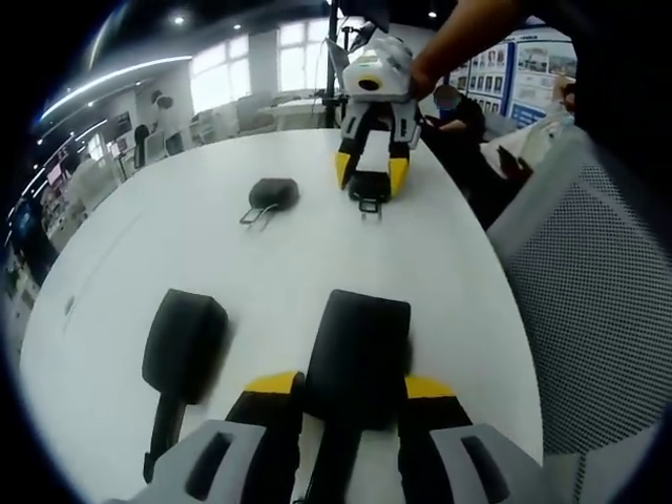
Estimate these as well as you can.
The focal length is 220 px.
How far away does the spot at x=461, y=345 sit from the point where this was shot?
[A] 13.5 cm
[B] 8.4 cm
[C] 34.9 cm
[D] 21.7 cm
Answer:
[A] 13.5 cm
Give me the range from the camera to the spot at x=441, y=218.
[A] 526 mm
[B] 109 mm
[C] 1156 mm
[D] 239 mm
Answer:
[D] 239 mm
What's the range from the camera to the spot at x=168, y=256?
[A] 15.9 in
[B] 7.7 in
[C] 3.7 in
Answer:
[B] 7.7 in
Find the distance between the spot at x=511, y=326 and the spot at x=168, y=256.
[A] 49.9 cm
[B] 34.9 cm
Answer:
[B] 34.9 cm
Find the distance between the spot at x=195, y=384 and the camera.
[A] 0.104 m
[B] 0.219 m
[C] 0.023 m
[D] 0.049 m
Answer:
[A] 0.104 m
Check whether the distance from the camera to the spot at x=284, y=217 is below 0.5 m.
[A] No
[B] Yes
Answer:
[B] Yes
